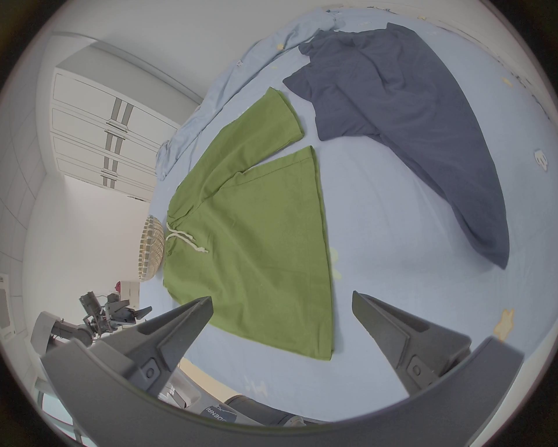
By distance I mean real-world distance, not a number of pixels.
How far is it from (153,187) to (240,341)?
2334 mm

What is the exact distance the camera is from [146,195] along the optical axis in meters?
1.800

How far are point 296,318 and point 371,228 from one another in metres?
0.129

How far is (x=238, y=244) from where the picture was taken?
0.228 metres

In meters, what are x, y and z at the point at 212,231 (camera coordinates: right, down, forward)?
(-0.133, 0.016, 0.291)

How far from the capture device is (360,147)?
6.48 inches

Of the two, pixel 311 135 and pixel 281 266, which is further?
pixel 311 135

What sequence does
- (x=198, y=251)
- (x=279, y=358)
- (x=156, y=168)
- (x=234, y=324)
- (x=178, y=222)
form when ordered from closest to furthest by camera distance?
(x=279, y=358), (x=234, y=324), (x=198, y=251), (x=178, y=222), (x=156, y=168)

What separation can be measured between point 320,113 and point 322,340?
0.308 metres

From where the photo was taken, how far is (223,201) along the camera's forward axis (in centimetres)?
29.4

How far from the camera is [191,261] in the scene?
323 mm

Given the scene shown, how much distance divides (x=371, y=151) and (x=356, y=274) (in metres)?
0.145

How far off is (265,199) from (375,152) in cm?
16.7

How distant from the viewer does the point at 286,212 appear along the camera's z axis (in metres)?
0.205

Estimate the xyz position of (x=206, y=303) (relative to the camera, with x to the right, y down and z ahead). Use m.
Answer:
(-0.044, 0.048, 0.080)

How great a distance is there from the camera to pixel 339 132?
0.180 metres

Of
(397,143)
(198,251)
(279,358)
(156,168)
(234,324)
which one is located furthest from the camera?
(156,168)

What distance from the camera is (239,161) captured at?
270 mm

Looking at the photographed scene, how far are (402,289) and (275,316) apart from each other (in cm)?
14.6

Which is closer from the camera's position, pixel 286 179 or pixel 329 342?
pixel 329 342

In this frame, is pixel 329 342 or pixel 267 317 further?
pixel 267 317

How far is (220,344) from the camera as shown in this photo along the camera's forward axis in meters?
0.223

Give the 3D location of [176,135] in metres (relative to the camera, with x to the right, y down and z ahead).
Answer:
(-0.658, -0.565, 0.769)
